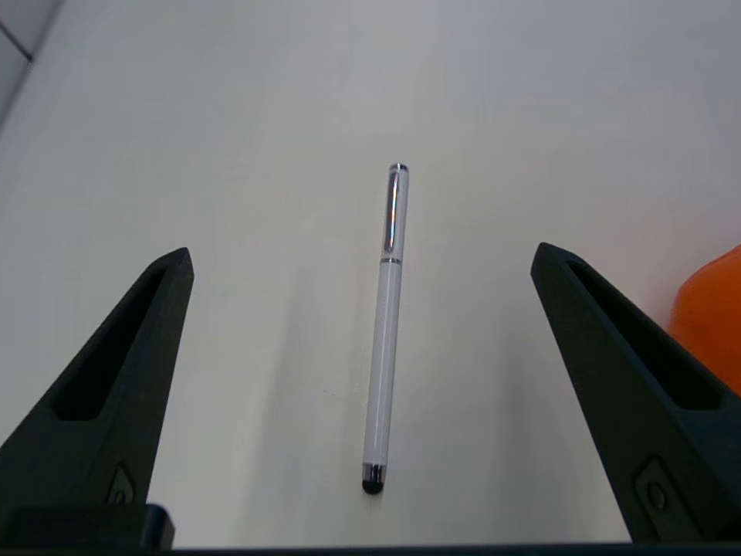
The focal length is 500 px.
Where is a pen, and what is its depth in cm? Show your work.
Pixel: (394, 232)
Edge pixels: (372, 494), (398, 163)
Span in the image = sqrt((398 - 372)**2 + (494 - 163)**2) = 332 px
True span ~ 14.8 cm
Distance = focal length * true span / span in the image = 500 * 14.8 / 332 = 22.3 cm
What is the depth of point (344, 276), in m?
0.23
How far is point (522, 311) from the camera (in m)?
0.21
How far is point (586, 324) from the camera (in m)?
0.10
